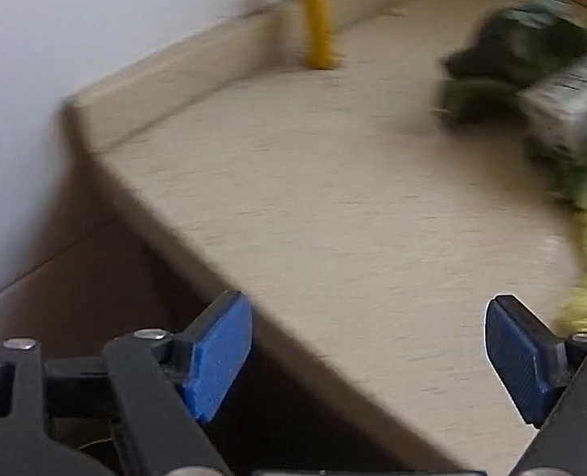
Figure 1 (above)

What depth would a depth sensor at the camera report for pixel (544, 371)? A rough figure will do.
9 cm

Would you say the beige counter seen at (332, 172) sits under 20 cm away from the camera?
No

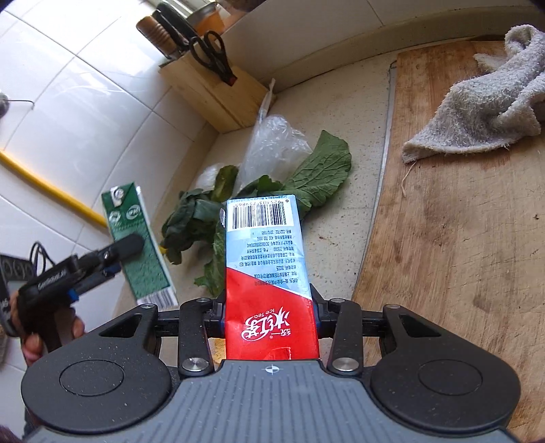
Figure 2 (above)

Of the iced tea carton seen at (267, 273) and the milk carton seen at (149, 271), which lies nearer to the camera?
The iced tea carton

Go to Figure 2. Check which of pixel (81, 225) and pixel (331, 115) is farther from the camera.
Pixel (81, 225)

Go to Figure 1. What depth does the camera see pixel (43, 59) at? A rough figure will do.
34 cm

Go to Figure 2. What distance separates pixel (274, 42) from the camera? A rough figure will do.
38 cm

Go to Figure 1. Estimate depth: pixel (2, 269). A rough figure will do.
40 cm

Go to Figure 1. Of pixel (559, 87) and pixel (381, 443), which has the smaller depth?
Pixel (381, 443)

